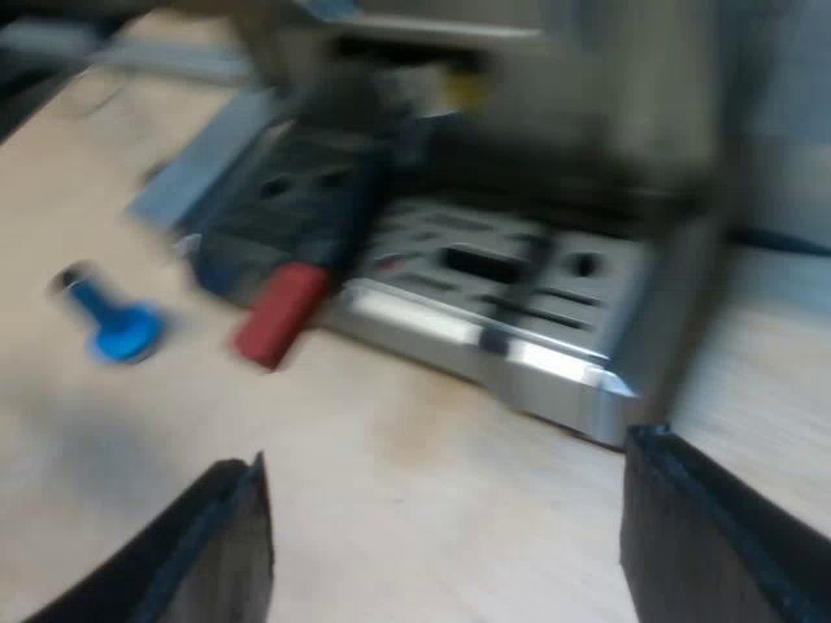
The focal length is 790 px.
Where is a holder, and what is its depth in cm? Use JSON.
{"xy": [552, 292], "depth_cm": 41.7}
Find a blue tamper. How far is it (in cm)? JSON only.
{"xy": [117, 325], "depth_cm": 53.3}
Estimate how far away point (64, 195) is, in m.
0.686
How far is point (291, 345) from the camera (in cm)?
31.9
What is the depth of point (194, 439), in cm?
49.0
